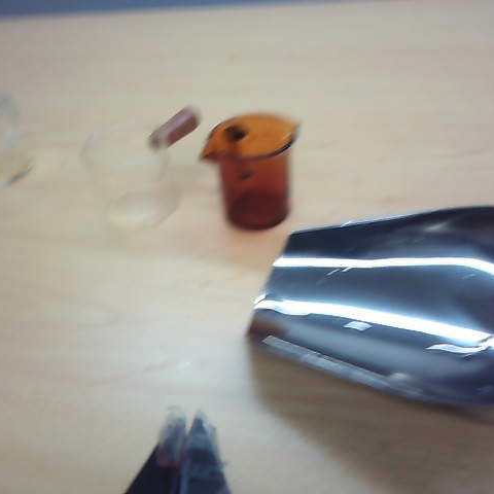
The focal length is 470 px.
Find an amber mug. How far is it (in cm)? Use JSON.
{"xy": [249, 146], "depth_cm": 32.5}
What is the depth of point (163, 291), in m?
0.298
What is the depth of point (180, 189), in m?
0.377
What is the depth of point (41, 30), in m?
0.731
